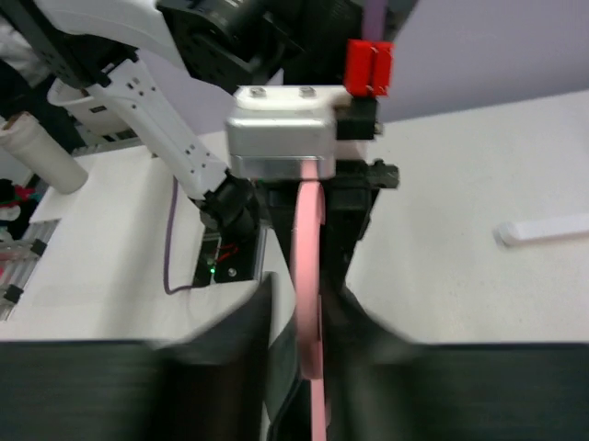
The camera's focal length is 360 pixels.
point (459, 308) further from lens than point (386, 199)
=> No
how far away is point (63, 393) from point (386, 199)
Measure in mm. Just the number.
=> 627
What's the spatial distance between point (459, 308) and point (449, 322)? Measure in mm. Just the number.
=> 25
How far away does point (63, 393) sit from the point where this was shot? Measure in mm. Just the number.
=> 32
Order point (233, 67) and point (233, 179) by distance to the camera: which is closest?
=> point (233, 67)
